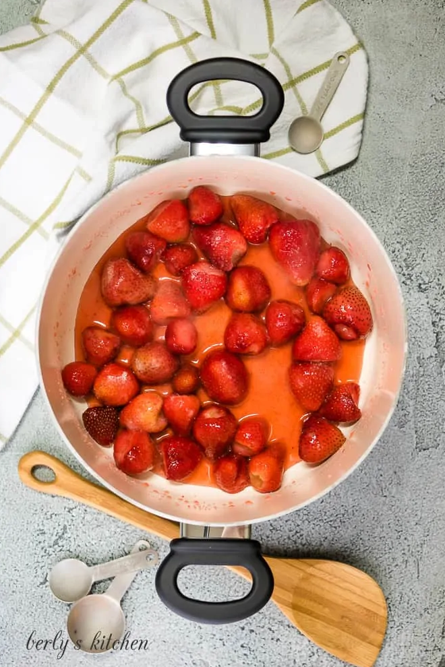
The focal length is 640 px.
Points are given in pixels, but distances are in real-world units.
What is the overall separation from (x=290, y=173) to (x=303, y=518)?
17.7 inches

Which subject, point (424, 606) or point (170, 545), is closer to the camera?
point (170, 545)

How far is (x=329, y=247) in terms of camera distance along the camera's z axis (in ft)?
2.50

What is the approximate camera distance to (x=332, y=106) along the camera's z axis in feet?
2.61

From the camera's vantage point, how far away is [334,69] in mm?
790

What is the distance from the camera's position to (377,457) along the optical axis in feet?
2.75

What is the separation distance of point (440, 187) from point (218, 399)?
1.34 feet

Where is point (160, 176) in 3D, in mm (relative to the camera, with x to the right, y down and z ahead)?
(-68, -171, 694)

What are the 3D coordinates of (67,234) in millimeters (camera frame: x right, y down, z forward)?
(-180, -116, 742)

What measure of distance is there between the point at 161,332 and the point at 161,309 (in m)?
0.03

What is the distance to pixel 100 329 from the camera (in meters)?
0.75

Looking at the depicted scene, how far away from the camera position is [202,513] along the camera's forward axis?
28.8 inches

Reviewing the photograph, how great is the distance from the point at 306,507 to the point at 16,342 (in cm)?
43

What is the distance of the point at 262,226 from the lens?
731 millimetres

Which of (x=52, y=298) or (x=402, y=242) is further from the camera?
(x=402, y=242)

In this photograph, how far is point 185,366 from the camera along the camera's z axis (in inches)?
29.4

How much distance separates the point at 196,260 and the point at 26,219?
0.22 m

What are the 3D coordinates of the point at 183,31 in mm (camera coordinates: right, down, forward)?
(-47, -363, 765)

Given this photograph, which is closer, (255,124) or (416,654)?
(255,124)

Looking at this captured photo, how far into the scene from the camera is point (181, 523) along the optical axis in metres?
0.68

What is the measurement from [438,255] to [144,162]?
40 cm
